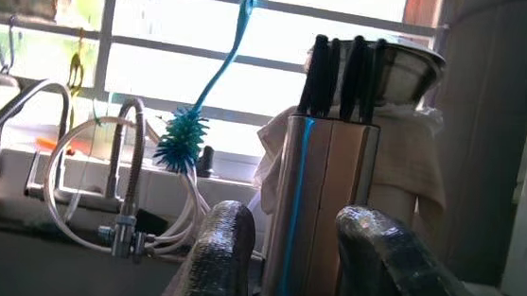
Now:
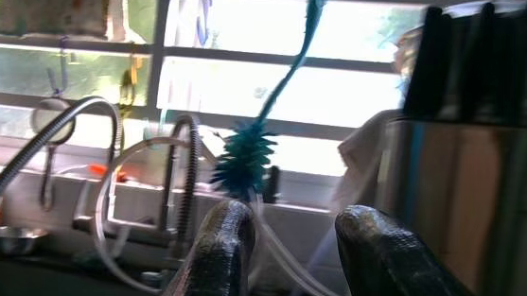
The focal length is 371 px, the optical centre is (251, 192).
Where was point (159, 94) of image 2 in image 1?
[107, 78]
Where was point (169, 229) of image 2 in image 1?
[117, 197]
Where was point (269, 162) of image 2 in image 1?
[202, 142]
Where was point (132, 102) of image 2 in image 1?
[81, 83]
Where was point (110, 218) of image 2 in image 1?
[61, 187]
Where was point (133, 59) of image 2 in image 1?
[81, 43]
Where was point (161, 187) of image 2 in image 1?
[107, 161]
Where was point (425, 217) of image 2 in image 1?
[309, 184]
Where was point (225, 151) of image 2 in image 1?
[167, 132]
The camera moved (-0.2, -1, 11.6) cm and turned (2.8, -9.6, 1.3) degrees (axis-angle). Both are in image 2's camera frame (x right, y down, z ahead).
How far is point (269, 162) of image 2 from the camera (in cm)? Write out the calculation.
Match in image 1: (202, 142)
Lens distortion: small
With the camera's turn undone = (202, 142) rotated by (-2.8, 9.6, -1.3) degrees = (264, 161)
Parallax in x = 264 - 269 = -5 px, too small to triangulate
Depth by eye ≈ 40.0 cm
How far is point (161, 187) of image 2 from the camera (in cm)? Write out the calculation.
Match in image 1: (107, 161)
Lens distortion: small
With the camera's turn undone = (107, 161) rotated by (-2.8, 9.6, -1.3) degrees = (175, 183)
Parallax in x = 175 - 161 = 14 px
Pixels from centre = 175 - 251 = -76 px
Depth = (focal length * move right - pixels from centre * move ahead) / parallax = (371 * (-0.2) - (-76) * 11.6) / 14 = (-74.2 - (-881.6)) / 14 = 807.4 / 14 = 57.7 cm
